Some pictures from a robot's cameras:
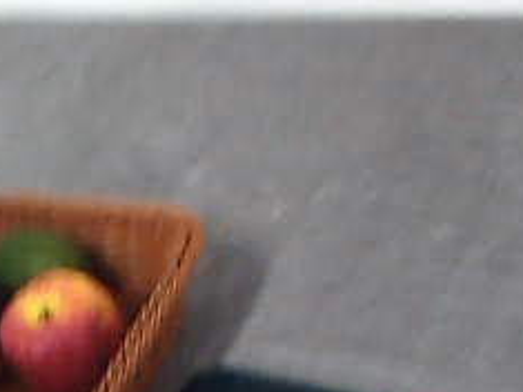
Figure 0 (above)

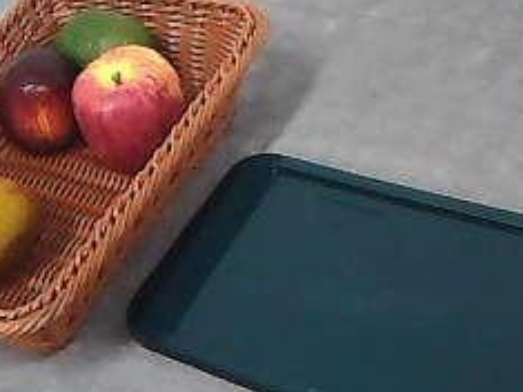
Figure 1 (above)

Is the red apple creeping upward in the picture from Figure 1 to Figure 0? no
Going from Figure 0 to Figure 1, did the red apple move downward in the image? no
